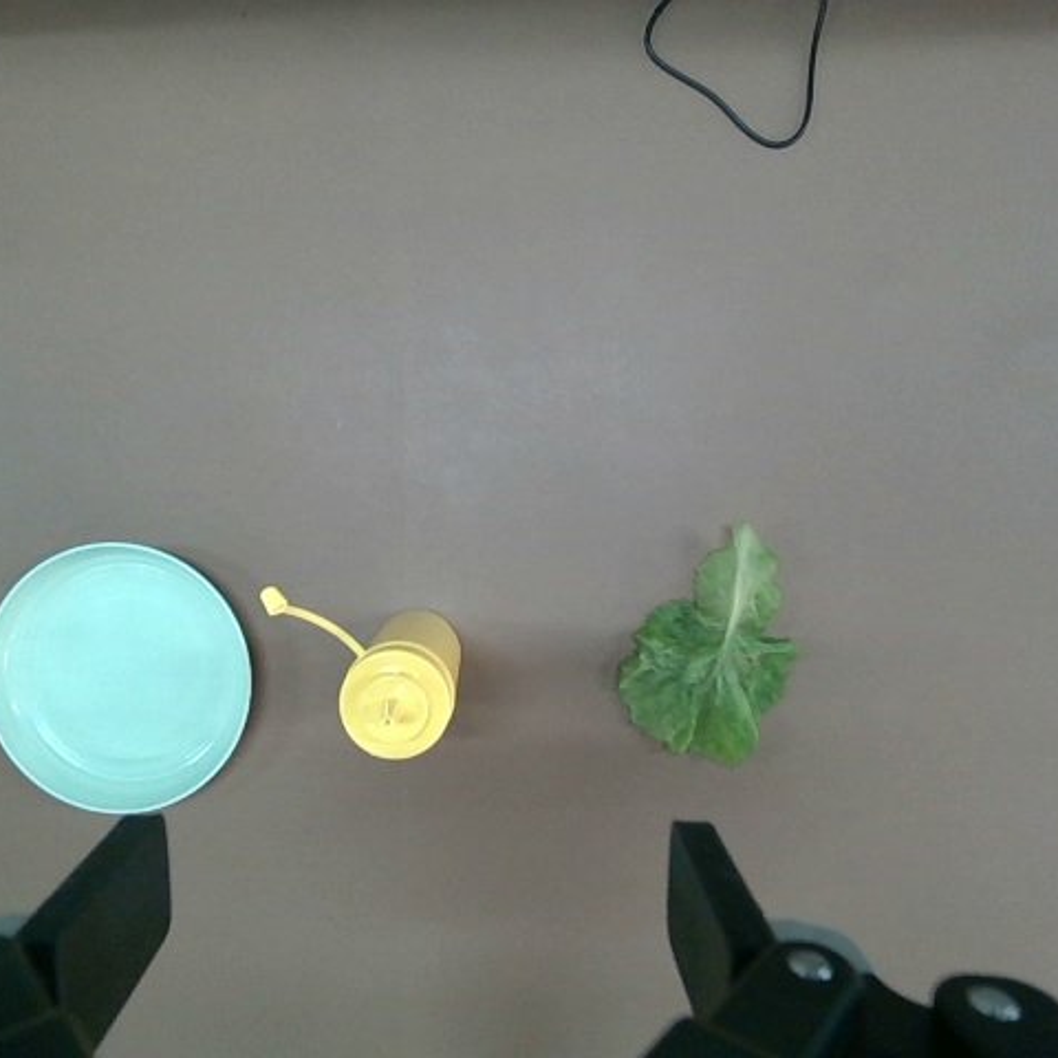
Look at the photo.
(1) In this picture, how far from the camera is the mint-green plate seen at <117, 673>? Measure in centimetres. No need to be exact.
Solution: around 63 centimetres
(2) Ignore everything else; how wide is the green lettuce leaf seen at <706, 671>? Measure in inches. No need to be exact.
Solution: around 4 inches
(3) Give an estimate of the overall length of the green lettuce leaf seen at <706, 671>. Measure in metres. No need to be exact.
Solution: around 0.16 metres
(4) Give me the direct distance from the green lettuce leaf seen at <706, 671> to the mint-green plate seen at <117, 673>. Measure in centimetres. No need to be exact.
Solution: around 43 centimetres
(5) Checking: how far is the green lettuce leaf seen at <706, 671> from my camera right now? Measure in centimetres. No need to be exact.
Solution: around 61 centimetres
